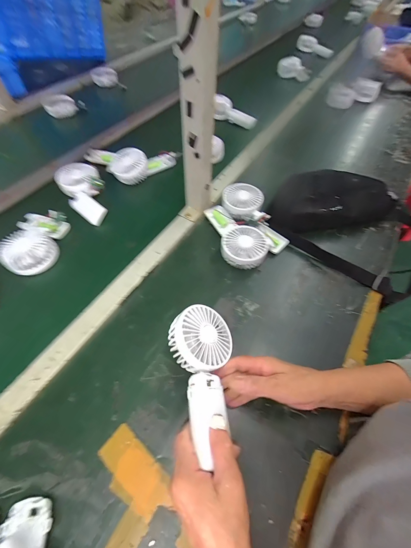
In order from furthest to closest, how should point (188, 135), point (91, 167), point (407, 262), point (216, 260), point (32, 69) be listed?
point (32, 69) > point (407, 262) > point (91, 167) > point (216, 260) > point (188, 135)

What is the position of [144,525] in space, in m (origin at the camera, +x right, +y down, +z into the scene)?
(-0.073, 0.297, 0.283)

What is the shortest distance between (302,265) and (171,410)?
360 millimetres

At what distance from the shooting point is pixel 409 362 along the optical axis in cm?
33.6

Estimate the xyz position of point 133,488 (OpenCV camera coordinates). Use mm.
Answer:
(-91, 268, 300)

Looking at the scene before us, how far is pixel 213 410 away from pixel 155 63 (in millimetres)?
972

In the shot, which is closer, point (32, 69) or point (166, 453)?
point (166, 453)

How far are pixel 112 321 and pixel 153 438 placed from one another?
0.19 meters

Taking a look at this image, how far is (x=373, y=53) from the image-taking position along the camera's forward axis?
914 millimetres

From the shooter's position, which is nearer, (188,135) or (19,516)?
(19,516)

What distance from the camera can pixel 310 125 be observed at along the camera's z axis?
0.94 meters

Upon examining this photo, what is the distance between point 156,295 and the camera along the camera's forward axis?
44.8cm

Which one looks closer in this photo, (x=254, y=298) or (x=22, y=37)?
(x=254, y=298)

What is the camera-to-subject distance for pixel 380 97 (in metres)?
0.91

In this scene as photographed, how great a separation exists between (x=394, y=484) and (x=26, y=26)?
139.0 centimetres

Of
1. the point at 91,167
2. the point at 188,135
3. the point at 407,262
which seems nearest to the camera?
the point at 188,135

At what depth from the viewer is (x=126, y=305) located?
43.5 centimetres

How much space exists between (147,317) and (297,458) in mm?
301

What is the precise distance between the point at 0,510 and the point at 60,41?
1328 mm

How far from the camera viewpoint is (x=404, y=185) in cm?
60.9

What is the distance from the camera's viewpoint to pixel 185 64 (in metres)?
0.34

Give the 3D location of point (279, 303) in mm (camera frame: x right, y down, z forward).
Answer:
(137, 54, 443)

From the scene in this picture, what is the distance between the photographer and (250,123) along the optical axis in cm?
80.0
